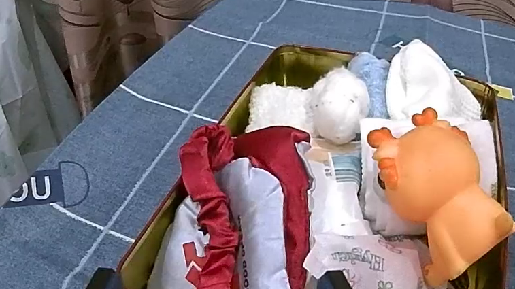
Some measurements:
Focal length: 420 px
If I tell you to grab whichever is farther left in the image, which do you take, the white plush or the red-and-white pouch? The red-and-white pouch.
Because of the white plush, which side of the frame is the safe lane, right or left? Left.
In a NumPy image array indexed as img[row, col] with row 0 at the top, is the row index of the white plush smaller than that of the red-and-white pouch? Yes.
